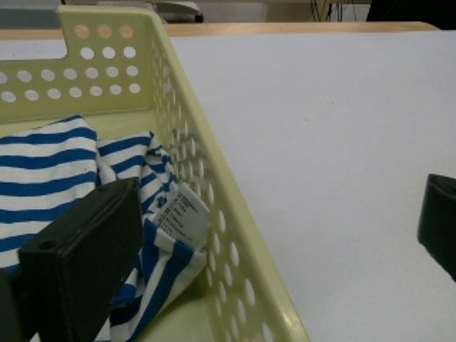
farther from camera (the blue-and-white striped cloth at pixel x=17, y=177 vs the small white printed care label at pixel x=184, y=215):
The blue-and-white striped cloth
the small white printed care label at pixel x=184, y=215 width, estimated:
0.9in
